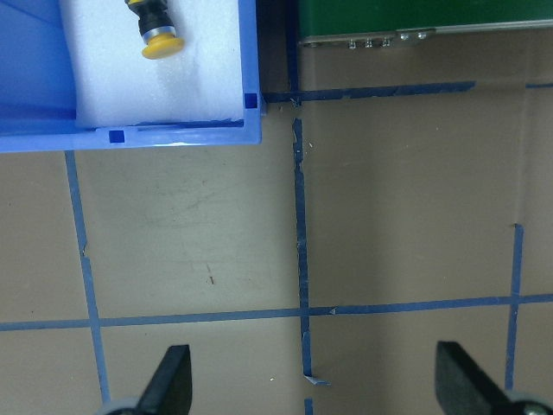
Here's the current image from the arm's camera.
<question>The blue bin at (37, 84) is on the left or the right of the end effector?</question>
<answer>Pretty sure it's left.</answer>
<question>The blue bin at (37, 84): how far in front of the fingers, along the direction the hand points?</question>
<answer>Roughly 187 mm.</answer>
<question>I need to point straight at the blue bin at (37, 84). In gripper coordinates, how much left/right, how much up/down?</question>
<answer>Go 215 mm to the left and 141 mm up.</answer>
